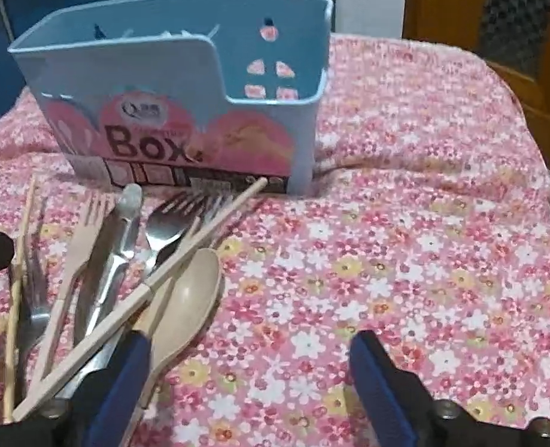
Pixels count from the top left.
The estimated depth of the spot at (220, 296) from the camera is 16.8 cm.
Along the camera's viewing axis, the spot at (397, 22) is 125.7 cm out.
The depth of the spot at (287, 294) is 16.9 cm.
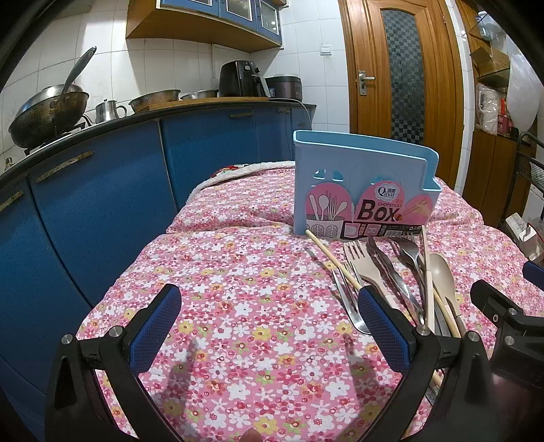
The estimated depth of the spot at (334, 369) from the camera is 10.8 cm.
Along the camera's viewing axis, the spot at (256, 213) is 31.0 cm out.
The depth of the spot at (373, 88) is 105.1 cm.
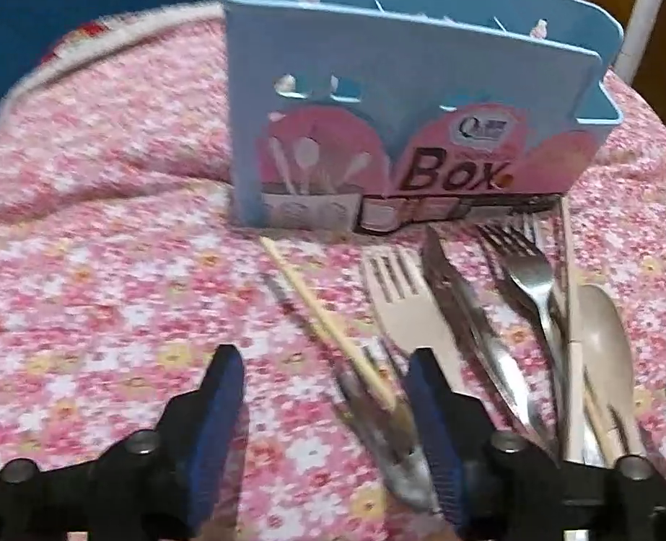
The estimated depth of the spot at (527, 6) from the camera is 17.8 cm.
Along the camera's viewing axis, the spot at (425, 414) is 10.5 cm out.
The depth of the spot at (488, 461) is 7.6 cm.
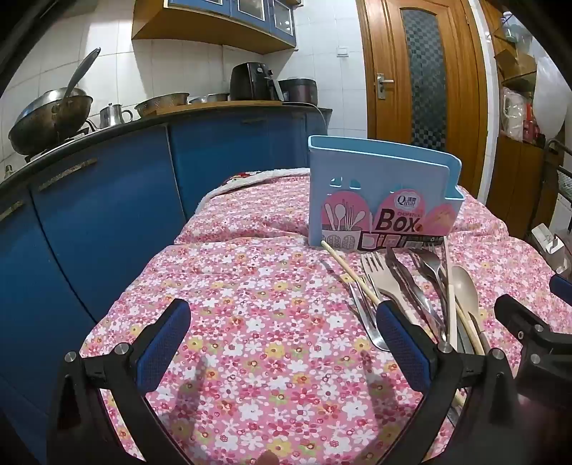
The estimated depth of the spot at (361, 401) from the camera is 9.9 cm.
Along the camera's viewing axis, the spot at (148, 150) is 43.0 cm out.
The depth of the spot at (370, 251) is 23.4 cm.
